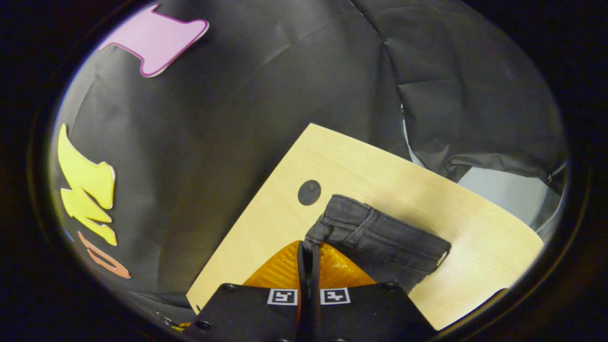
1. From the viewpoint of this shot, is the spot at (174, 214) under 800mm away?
yes
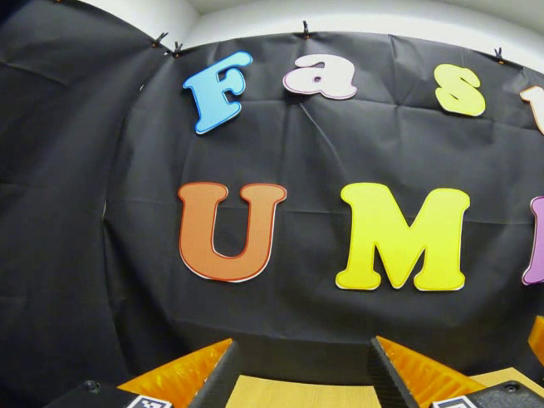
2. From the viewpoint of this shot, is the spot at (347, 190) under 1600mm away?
yes
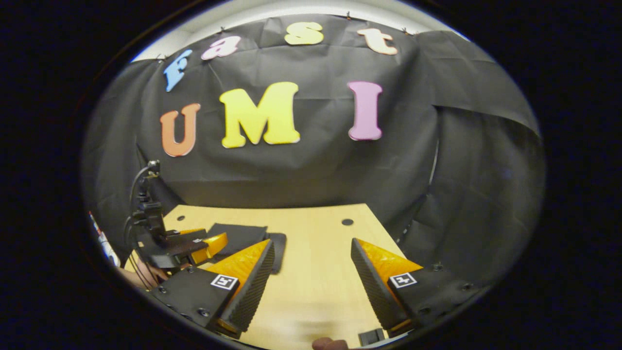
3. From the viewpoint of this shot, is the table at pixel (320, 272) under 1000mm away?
yes
